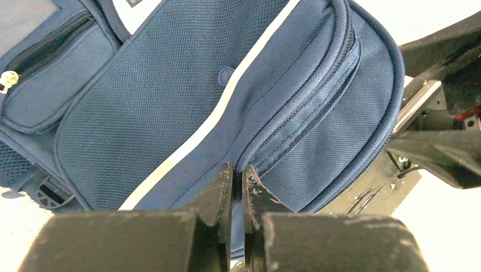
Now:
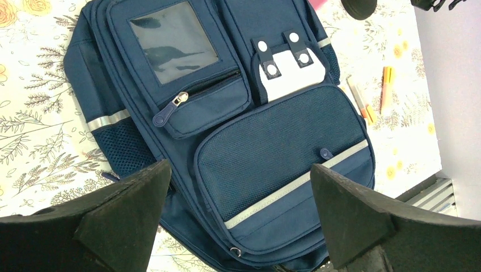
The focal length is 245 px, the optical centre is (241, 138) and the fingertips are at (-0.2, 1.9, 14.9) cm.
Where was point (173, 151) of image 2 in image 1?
[36, 149]
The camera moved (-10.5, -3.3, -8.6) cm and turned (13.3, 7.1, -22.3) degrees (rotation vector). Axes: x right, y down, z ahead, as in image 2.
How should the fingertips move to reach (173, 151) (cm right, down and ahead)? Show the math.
In image 1: (36, 149)
Lens distortion: small
Without the rotation = (36, 149) rotated by (-13.3, -7.1, 22.3) degrees = (-19, 115)
Disparity in x = -19 - 173 = -192 px
Pixels from centre = -19 - 241 = -260 px
Depth = (focal length * move right - pixels from centre * move ahead) / disparity = (245 * (-10.5) - (-260) * (-8.6)) / (-192) = (-2572.5 - 2236) / (-192) = -4808.5 / (-192) = 25.0 cm
Right of the camera = (x - centre x) * depth / focal length = (173 - 241) * 25.0 / 245 = -6.9 cm
Down from the camera = (y - centre y) * depth / focal length = (151 - 138) * 25.0 / 245 = 1.3 cm
From the fingertips = (right, down, depth) - fingertips = (-6.9, 1.3, 25.0) - (-0.2, 1.9, 14.9) = (-6.7, -0.6, 10.1) cm
Is that point where the fingertips would close? no
